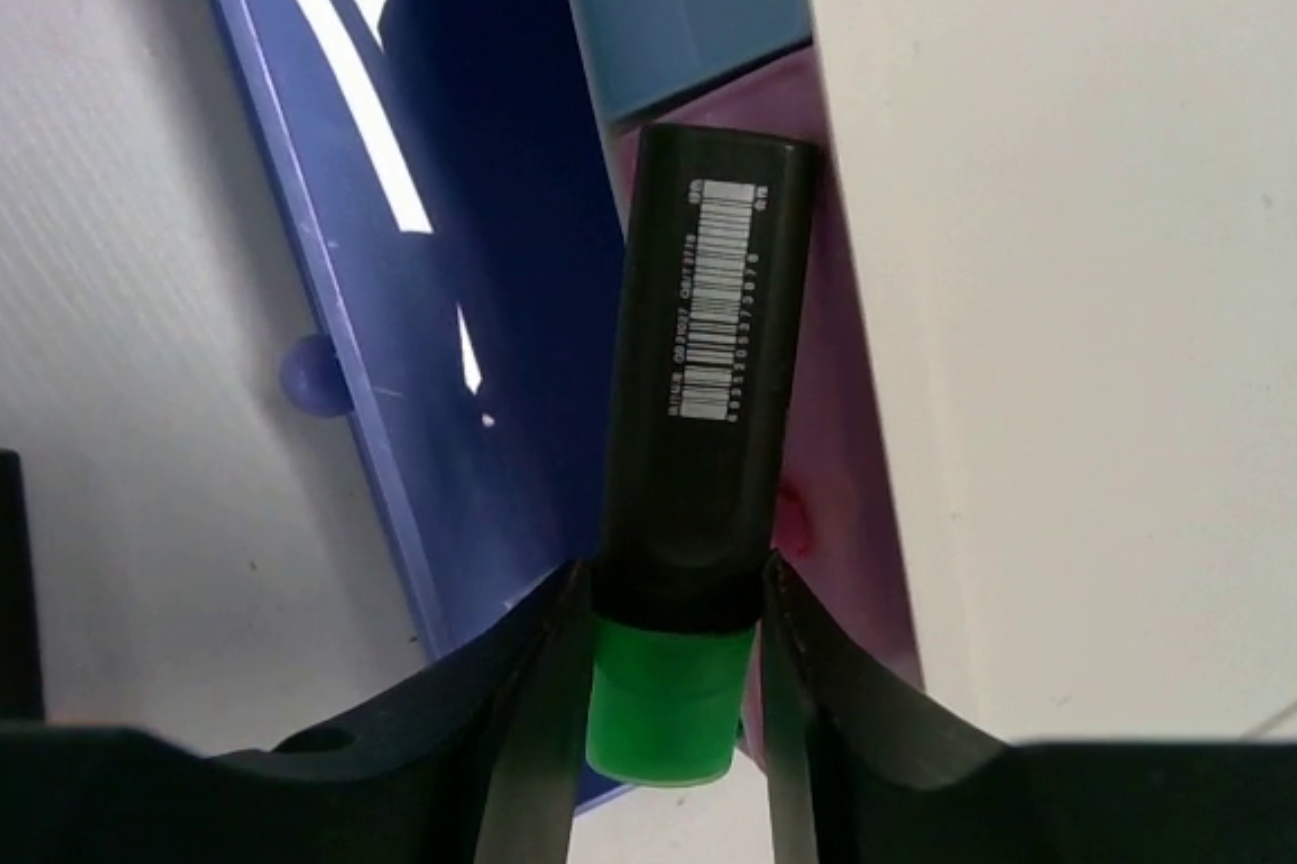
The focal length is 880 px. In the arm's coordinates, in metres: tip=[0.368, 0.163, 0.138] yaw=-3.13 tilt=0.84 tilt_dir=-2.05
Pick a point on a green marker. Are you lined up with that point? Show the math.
Green marker: at (721, 216)
Spot straight below the gripper: (676, 580)
Error right in the image ≈ -0.002 m
Error up in the image ≈ 0.057 m
Image right, in the arm's axes = (cos(yaw), sin(yaw)) = (cos(-3.13), sin(-3.13)) = (-1.000, -0.012)
Image up, in the arm's axes = (-sin(yaw), cos(yaw)) = (0.012, -1.000)
Move = error right × image right + error up × image up = -0.002 × (-1.000, -0.012) + 0.057 × (0.012, -1.000) = (0.003, -0.057) m
Target = tip + move = (0.368, 0.163) + (0.003, -0.057) = (0.371, 0.106) m
Distance to move = √(0.003² + (-0.057)²) = 0.057 m
Lined up (within 0.02 m)? 0.057 ≥ 0.02, so no
